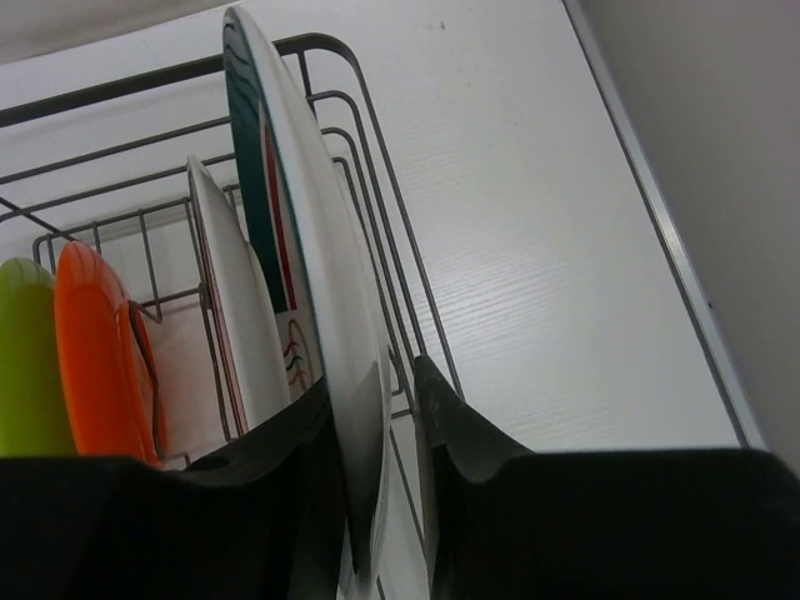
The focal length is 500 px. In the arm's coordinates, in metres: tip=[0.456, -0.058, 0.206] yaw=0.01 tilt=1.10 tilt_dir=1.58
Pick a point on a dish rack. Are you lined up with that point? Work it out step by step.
Dish rack: at (365, 168)
Where the gripper would land, going straight down: (397, 394)
Offset right in the image ≈ -0.020 m
Offset up in the image ≈ 0.156 m
Image right, in the arm's axes = (cos(yaw), sin(yaw)) = (cos(0.01), sin(0.01)) = (1.000, 0.010)
Image up, in the arm's axes = (-sin(yaw), cos(yaw)) = (-0.010, 1.000)
Move = offset right × image right + offset up × image up = -0.020 × (1.000, 0.010) + 0.156 × (-0.010, 1.000) = (-0.022, 0.156) m
Goal = tip + move = (0.456, -0.058) + (-0.022, 0.156) = (0.434, 0.098) m
Distance to move = √((-0.022)² + 0.156²) = 0.158 m
Lined up (within 0.02 m)? 0.158 ≥ 0.02, so no
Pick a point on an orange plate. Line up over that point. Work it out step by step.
Orange plate: at (104, 371)
Where the gripper would land, going straight down: (397, 394)
Offset right in the image ≈ -0.112 m
Offset up in the image ≈ 0.003 m
Image right, in the arm's axes = (cos(yaw), sin(yaw)) = (cos(0.01), sin(0.01)) = (1.000, 0.010)
Image up, in the arm's axes = (-sin(yaw), cos(yaw)) = (-0.010, 1.000)
Move = offset right × image right + offset up × image up = -0.112 × (1.000, 0.010) + 0.003 × (-0.010, 1.000) = (-0.112, 0.002) m
Goal = tip + move = (0.456, -0.058) + (-0.112, 0.002) = (0.344, -0.056) m
Distance to move = √((-0.112)² + 0.002²) = 0.112 m
Already lined up (within 0.02 m)? 0.112 ≥ 0.02, so no
